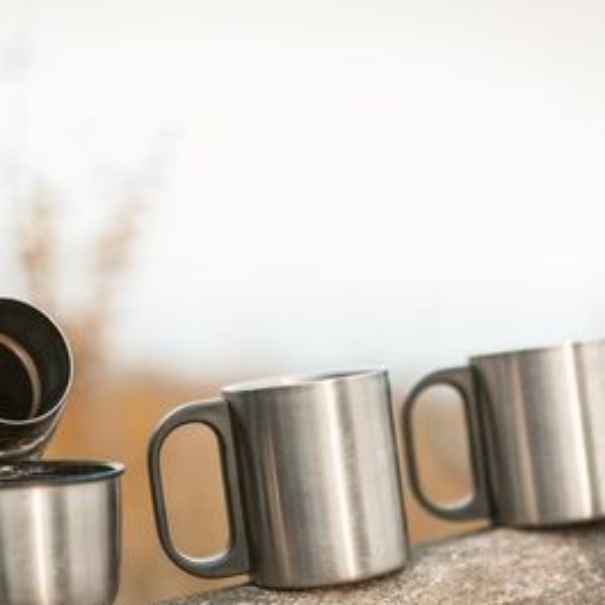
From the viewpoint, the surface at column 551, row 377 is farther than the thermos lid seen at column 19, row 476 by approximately 11.1 cm.
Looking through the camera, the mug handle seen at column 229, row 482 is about 74.0 cm away.
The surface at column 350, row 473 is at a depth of 72.0 cm.
